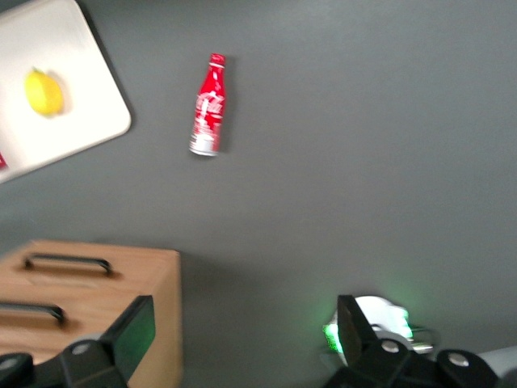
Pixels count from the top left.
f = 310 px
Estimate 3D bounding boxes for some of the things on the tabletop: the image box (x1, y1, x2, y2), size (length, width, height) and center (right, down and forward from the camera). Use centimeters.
red coca-cola bottle: [190, 53, 225, 156], [18.6, 5.4, 4.1], [-9.1, -17.1, 60.2] cm

